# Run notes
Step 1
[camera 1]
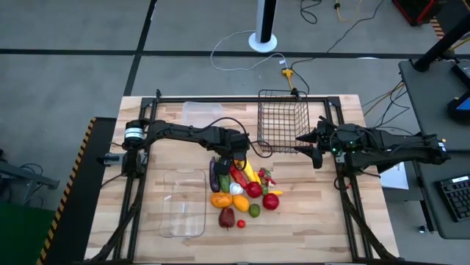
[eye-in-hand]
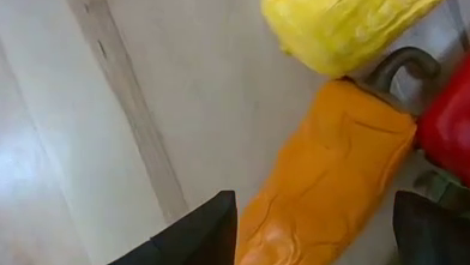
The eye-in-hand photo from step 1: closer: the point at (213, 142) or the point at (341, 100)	The point at (341, 100).
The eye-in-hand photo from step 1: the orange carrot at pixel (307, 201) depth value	11.7 cm.
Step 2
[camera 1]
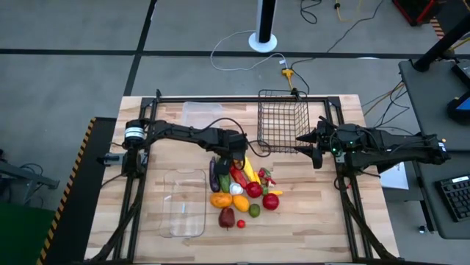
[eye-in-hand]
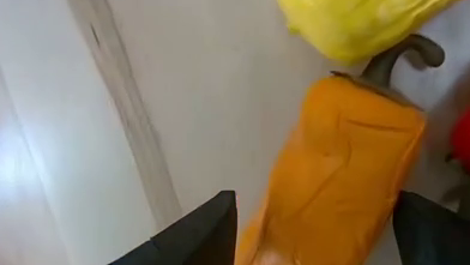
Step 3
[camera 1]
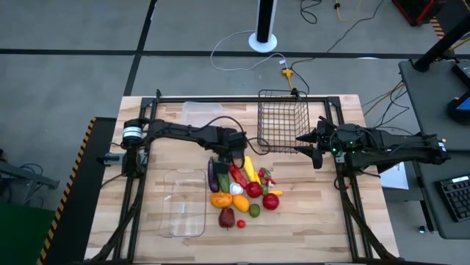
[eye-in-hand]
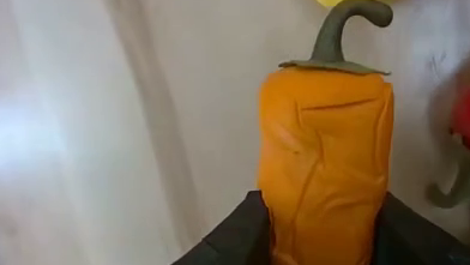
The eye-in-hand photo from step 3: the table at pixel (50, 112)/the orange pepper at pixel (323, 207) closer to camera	The orange pepper.
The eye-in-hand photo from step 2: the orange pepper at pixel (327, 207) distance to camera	10.3 cm.
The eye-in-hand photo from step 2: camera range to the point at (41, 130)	16.0 cm.
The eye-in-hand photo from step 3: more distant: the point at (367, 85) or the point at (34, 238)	The point at (34, 238).
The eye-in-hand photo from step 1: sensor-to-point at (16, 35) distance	17.4 cm.
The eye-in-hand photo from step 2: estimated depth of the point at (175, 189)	14.5 cm.
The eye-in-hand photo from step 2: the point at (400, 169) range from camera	9.7 cm.
